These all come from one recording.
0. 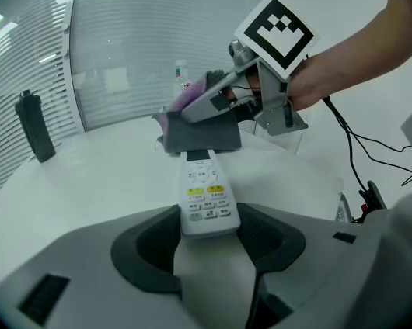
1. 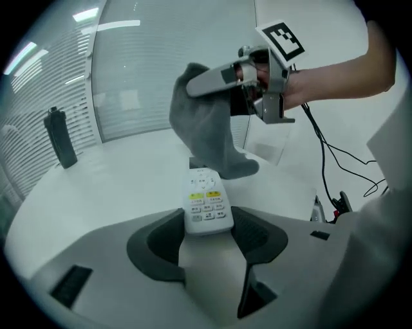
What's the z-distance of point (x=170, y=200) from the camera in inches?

About 4.9 inches from the camera.

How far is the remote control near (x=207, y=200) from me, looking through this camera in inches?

Its depth is about 3.8 inches.

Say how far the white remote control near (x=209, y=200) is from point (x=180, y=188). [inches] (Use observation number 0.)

About 1.1 inches, straight-line.

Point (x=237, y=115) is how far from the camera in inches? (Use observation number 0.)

The camera is 7.4 inches from point (x=237, y=115).

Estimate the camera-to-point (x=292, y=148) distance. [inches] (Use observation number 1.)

The depth is 20.9 inches.

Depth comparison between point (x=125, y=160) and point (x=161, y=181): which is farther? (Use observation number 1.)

Point (x=125, y=160) is the more distant one.

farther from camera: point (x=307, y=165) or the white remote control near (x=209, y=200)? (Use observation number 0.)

Point (x=307, y=165).

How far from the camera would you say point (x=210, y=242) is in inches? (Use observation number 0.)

Around 3.8 inches.

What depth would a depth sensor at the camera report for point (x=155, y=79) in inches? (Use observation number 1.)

13.9 inches or so.

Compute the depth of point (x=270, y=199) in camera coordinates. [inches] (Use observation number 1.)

5.2 inches.

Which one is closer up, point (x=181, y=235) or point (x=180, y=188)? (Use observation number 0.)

I'd say point (x=181, y=235).

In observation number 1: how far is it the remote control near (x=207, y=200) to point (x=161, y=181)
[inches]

About 3.9 inches, straight-line.

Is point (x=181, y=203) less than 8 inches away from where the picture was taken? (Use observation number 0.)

Yes

